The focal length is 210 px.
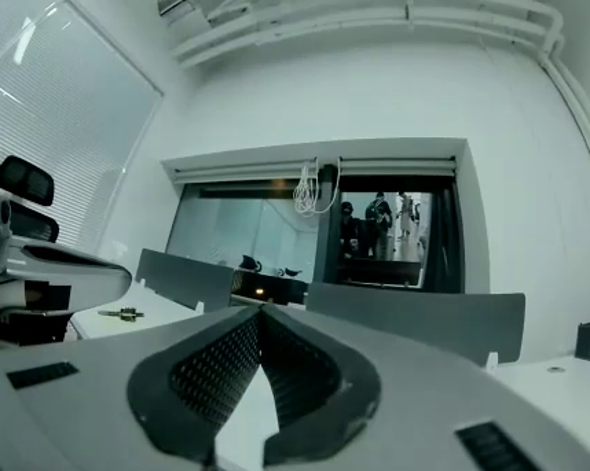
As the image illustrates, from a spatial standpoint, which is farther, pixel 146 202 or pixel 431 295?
pixel 146 202

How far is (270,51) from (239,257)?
1973mm

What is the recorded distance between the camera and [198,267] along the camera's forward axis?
0.992 meters

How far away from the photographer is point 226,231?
1.678m

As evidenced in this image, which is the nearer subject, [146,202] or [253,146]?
[253,146]

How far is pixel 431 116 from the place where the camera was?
98.8 cm

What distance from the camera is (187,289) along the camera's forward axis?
986 millimetres

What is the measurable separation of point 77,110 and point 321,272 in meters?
1.894

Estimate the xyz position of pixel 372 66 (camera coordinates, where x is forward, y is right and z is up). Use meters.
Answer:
(1.190, 0.604, 1.182)

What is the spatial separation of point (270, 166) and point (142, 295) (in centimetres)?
111.5

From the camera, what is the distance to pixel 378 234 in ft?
4.608

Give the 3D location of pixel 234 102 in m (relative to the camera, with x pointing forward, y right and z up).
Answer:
(1.438, -0.475, 1.092)

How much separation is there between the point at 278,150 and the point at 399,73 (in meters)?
1.014

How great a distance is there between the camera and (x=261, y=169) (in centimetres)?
138.8

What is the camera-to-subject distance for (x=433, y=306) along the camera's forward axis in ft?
2.126

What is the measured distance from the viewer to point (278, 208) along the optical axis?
1610 millimetres

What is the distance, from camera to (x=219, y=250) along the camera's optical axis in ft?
5.418

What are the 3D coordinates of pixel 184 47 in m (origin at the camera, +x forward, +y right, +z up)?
(1.249, -0.952, 1.696)

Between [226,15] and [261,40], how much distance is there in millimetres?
517

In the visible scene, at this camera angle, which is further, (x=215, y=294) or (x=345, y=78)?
(x=345, y=78)

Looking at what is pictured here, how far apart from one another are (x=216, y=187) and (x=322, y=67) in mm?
1385
